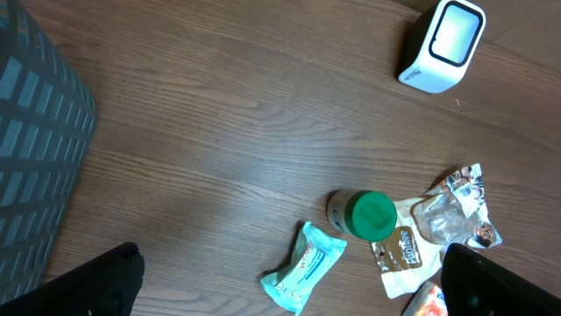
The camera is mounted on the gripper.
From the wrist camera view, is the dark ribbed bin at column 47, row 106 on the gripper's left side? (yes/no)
yes

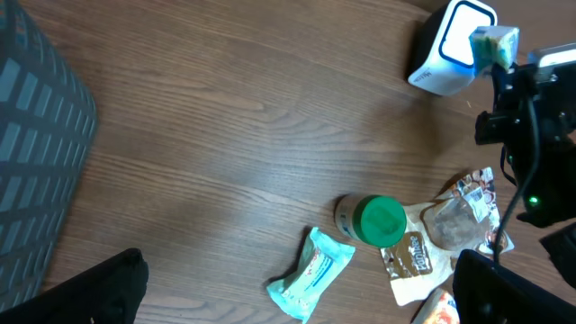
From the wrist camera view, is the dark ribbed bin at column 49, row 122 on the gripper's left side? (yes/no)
yes

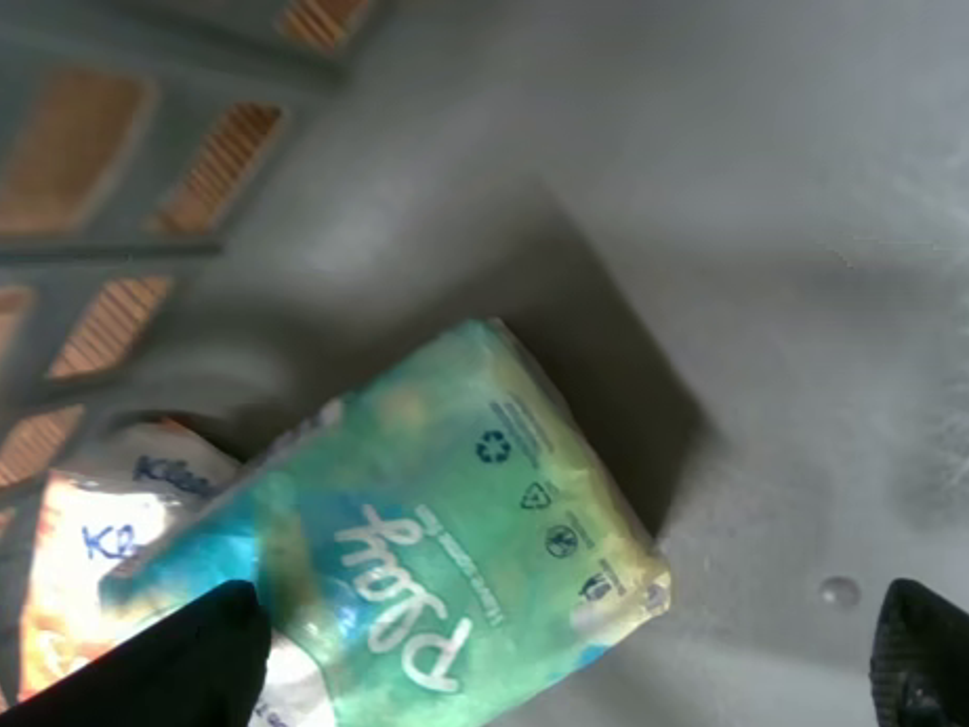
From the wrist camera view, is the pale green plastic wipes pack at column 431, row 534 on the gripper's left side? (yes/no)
yes

